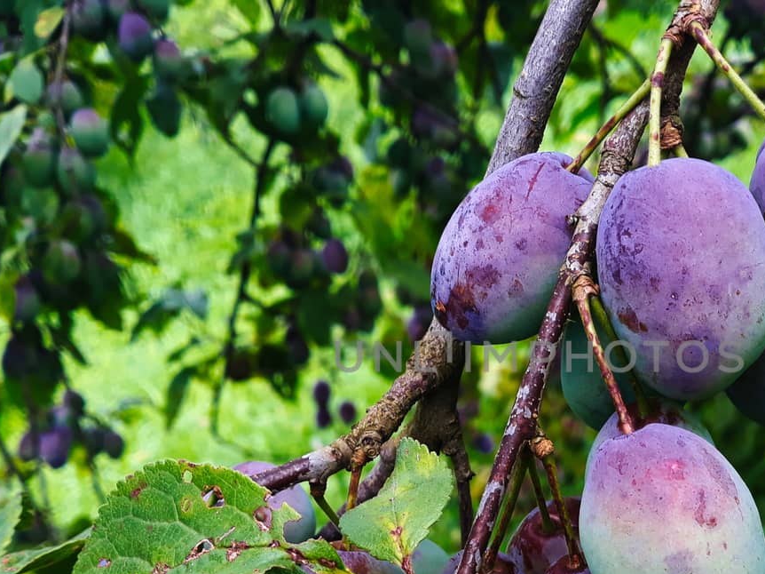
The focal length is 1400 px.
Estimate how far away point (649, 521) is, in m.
0.255
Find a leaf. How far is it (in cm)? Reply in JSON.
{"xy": [169, 551], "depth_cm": 27.0}
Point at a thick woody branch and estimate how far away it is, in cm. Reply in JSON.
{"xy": [540, 370], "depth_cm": 25.9}
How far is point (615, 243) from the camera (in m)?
0.265
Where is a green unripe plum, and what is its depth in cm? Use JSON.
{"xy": [671, 544], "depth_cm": 25.3}
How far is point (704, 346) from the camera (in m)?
0.267
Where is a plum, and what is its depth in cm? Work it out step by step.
Location: (687, 276)
Opposite edges: (667, 160), (710, 395)
Span in pixels = √((710 − 667)² + (395 − 160)²) = 239 px
Actual span ≈ 4.6 cm
Depth = focal length × actual span ÷ span in pixels = 1400 × 4.6 ÷ 239 = 26.9 cm
